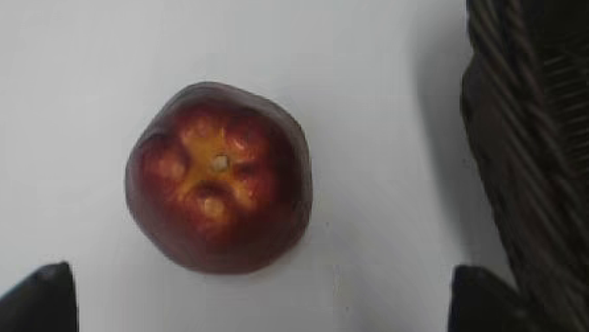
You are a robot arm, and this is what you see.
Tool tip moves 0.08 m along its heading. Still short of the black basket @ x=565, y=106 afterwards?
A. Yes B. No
A
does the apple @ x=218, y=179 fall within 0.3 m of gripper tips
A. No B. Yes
B
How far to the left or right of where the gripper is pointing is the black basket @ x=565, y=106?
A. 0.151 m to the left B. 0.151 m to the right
B
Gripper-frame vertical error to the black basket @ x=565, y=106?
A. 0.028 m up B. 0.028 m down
B
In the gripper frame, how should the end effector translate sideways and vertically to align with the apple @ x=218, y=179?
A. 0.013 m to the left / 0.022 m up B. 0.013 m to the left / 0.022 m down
B
